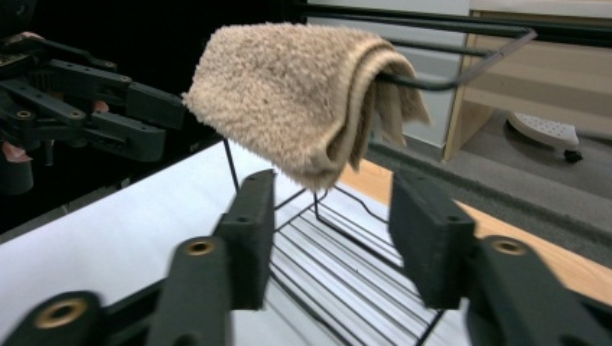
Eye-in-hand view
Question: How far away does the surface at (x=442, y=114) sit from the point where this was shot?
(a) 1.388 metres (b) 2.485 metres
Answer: a

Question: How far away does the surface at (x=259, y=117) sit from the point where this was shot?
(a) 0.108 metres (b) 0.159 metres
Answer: b

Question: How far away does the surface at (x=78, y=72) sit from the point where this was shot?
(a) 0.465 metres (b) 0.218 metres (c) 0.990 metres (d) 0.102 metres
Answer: b

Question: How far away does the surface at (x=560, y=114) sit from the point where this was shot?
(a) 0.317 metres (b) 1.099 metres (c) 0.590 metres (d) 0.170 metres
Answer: b

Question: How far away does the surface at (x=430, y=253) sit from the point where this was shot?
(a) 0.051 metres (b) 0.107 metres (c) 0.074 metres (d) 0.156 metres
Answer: c

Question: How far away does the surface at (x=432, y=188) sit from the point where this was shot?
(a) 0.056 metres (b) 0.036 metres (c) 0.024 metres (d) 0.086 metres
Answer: d

